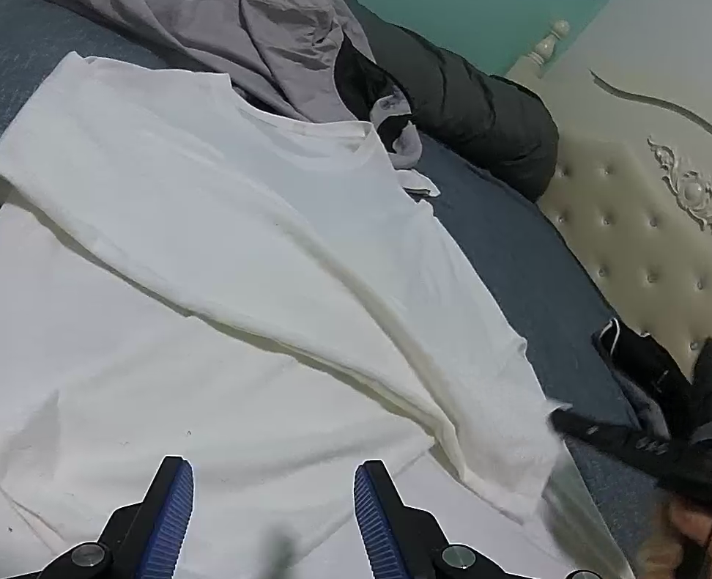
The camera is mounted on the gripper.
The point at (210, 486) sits 157 millimeters from the camera.
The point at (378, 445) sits 232 millimeters from the camera.
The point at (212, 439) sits 172 millimeters from the camera.
